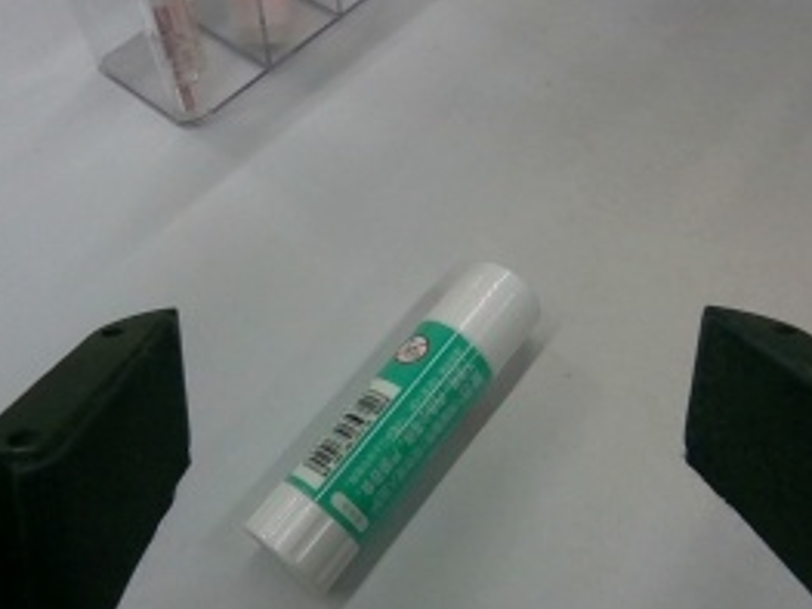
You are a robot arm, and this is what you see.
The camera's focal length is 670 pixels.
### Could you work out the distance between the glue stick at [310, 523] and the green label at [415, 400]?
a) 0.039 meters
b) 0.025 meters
a) 0.039 meters

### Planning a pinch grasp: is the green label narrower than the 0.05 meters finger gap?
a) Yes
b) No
a) Yes

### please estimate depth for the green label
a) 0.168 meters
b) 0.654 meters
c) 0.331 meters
a) 0.168 meters

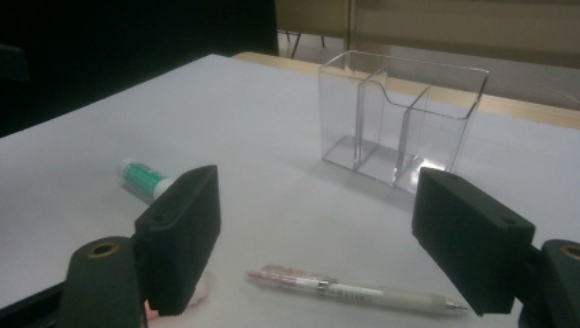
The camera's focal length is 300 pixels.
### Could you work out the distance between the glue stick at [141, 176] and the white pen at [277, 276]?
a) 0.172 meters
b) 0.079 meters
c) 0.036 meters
a) 0.172 meters

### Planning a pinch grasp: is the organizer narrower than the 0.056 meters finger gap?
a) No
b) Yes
a) No

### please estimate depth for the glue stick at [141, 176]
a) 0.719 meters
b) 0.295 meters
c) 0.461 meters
b) 0.295 meters

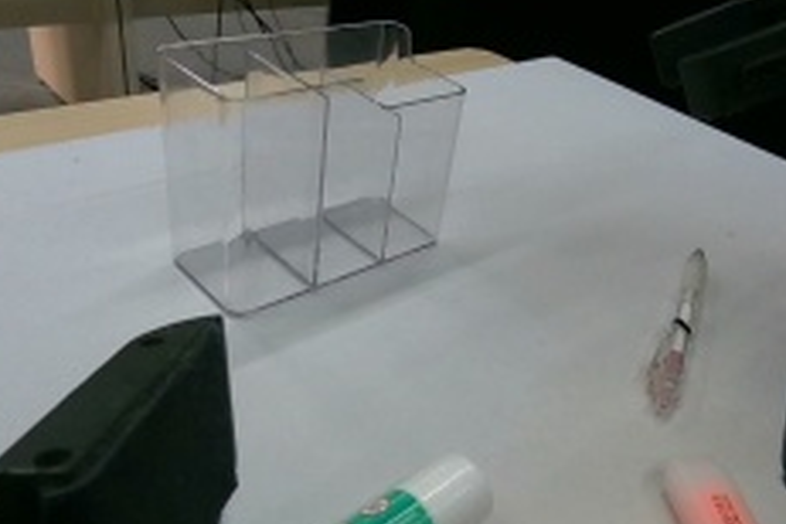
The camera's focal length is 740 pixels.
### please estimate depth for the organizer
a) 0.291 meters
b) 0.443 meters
a) 0.291 meters

